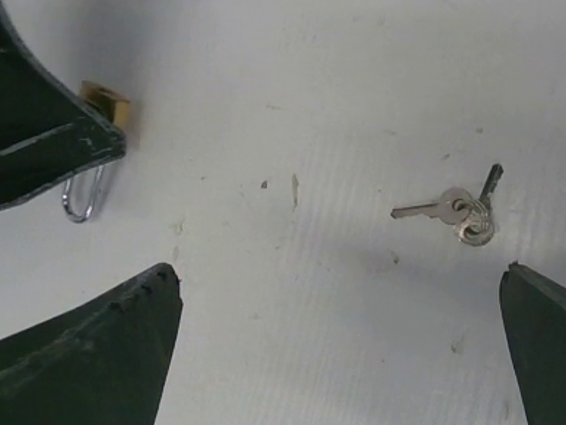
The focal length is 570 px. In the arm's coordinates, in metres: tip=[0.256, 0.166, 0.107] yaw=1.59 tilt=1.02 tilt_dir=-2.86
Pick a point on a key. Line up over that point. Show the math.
Key: at (452, 206)
Going straight down, the gripper lands at: (430, 269)
Error right in the image ≈ 0.010 m
Error up in the image ≈ 0.025 m
Image right, in the arm's axes = (cos(yaw), sin(yaw)) = (cos(1.59), sin(1.59)) = (-0.019, 1.000)
Image up, in the arm's axes = (-sin(yaw), cos(yaw)) = (-1.000, -0.019)
Move = error right × image right + error up × image up = 0.010 × (-0.019, 1.000) + 0.025 × (-1.000, -0.019) = (-0.025, 0.010) m
Goal = tip + move = (0.256, 0.166) + (-0.025, 0.010) = (0.231, 0.176) m
Length of the move = √((-0.025)² + 0.010²) = 0.027 m
Lined up already (within 0.02 m)? 0.027 ≥ 0.02, so no
